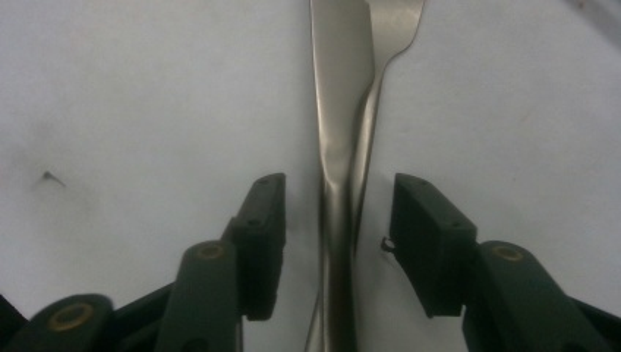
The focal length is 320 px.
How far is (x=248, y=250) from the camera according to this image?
0.069m

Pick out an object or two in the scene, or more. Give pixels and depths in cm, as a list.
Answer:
- knife (337, 132): 11.4 cm
- fork (388, 44): 11.2 cm

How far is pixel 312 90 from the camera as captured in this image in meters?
0.115

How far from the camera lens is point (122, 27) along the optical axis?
0.116 metres

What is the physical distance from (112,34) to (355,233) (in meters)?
0.115

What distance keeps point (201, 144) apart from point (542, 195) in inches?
4.88

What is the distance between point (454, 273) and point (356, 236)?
47 mm

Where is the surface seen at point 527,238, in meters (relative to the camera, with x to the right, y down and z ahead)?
(0.078, 0.022, 0.113)

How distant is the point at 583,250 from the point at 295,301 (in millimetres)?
105

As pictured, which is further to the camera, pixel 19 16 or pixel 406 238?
pixel 19 16

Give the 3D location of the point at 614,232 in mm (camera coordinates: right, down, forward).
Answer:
(107, 20, 112)

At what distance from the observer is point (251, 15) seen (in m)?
0.115

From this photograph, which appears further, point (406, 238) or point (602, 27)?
point (602, 27)

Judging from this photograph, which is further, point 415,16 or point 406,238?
point 415,16

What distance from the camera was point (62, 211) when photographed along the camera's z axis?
119mm

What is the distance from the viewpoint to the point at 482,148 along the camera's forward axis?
0.370 feet

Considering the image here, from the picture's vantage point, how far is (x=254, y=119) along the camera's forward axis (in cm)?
11.6

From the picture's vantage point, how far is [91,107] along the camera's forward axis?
0.118 m
